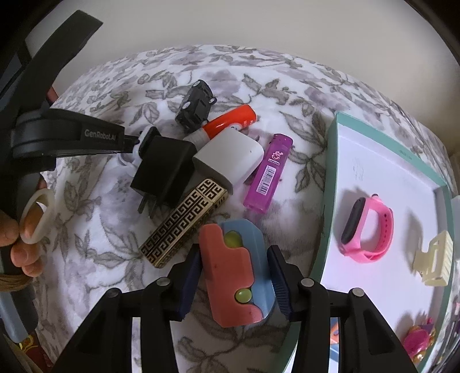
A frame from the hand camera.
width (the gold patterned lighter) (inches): 0.9
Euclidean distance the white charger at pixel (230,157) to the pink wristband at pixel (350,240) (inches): 4.3
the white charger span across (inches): 1.6
